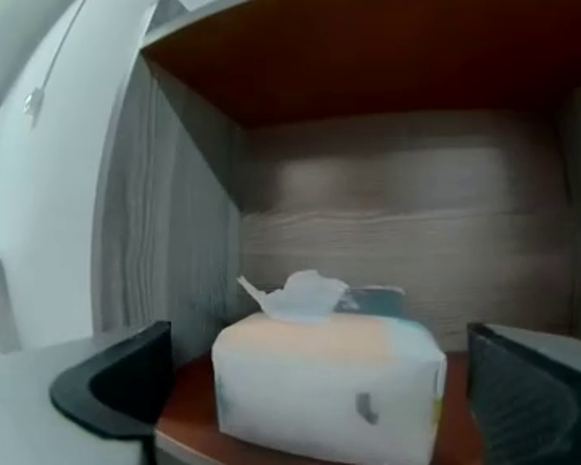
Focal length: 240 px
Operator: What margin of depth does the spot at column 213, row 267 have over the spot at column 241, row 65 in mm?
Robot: 56 millimeters.
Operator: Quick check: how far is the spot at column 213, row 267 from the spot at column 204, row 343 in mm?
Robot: 62 millimeters.
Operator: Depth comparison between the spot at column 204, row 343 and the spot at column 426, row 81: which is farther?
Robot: The spot at column 204, row 343.
